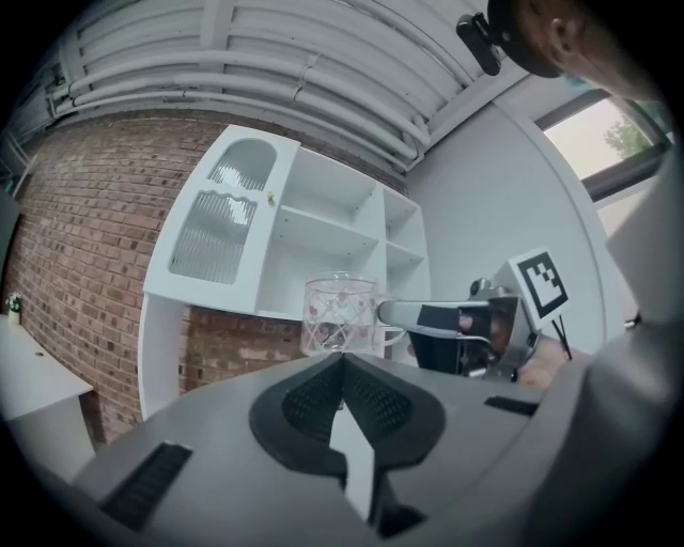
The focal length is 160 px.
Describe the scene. A fisheye view shows a room with a brick wall, a white cabinet with a ribbed glass door and open shelves, and pipes along the ceiling. In front, a clear cup with a pink pattern is held by a gripper on the right, beside a black and white square marker. Part of a person's head is visible at the top right, near a window.
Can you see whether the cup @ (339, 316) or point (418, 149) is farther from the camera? point (418, 149)
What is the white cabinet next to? The white cabinet is next to a brick wall.
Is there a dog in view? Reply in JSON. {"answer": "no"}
